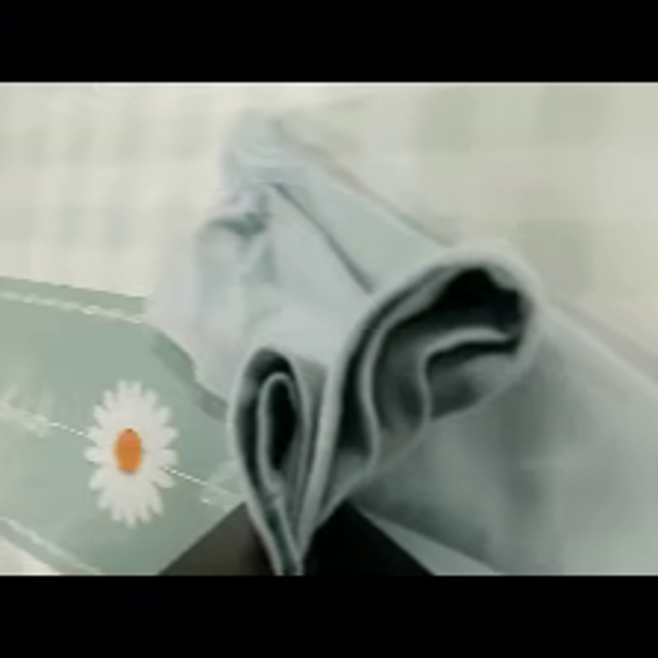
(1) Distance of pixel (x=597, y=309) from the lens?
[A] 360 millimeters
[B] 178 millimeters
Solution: A
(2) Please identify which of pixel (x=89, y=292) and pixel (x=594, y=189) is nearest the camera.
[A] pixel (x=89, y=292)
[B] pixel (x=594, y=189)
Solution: B
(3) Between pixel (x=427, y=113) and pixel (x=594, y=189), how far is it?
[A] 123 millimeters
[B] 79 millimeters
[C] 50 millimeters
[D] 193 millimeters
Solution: A
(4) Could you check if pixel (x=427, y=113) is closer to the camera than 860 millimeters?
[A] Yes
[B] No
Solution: A
